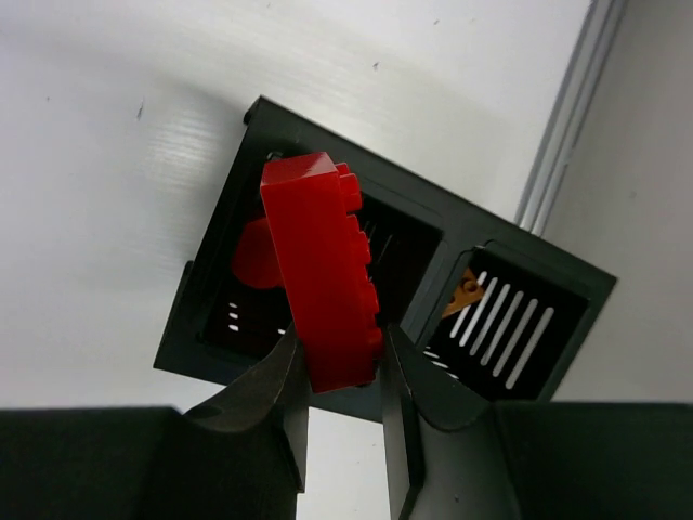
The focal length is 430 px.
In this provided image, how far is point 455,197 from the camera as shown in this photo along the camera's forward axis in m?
0.17

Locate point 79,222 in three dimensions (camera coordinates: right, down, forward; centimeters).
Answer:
(-16.4, -2.5, 25.1)

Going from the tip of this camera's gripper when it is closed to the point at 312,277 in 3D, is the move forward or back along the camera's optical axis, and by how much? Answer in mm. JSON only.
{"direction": "back", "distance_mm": 32}

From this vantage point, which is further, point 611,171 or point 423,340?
point 611,171

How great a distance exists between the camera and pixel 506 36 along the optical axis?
0.960 feet

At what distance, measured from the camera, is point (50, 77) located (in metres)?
0.23

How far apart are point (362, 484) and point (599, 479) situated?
1.256 ft

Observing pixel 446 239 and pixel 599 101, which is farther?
pixel 599 101

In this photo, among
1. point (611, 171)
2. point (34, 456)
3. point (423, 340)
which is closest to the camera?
point (34, 456)

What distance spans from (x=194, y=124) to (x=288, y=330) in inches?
7.12

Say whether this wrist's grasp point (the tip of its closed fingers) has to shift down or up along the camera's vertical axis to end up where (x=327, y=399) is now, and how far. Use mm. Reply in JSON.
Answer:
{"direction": "down", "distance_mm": 36}

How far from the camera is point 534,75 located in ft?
1.01

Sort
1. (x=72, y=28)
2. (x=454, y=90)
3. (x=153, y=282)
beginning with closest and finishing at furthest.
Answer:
(x=72, y=28), (x=153, y=282), (x=454, y=90)

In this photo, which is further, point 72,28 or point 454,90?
point 454,90

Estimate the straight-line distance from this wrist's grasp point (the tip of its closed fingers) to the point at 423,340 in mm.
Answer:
51

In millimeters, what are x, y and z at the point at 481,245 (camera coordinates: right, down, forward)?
(54, -8, 182)

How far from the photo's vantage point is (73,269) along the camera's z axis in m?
0.26

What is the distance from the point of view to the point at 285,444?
0.07 meters

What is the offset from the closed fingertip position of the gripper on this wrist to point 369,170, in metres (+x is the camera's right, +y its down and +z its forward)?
(0.009, -0.057, 0.010)

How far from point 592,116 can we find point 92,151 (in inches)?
14.59

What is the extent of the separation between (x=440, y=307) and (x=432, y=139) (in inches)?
6.23

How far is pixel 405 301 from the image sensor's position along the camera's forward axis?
0.601 feet

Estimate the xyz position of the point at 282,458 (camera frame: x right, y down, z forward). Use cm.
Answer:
(-1.2, 3.3, 7.2)

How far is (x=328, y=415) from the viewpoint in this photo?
0.34m

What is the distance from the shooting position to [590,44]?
1.040 feet

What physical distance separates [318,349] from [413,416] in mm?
54

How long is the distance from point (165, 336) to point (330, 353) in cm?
7.1
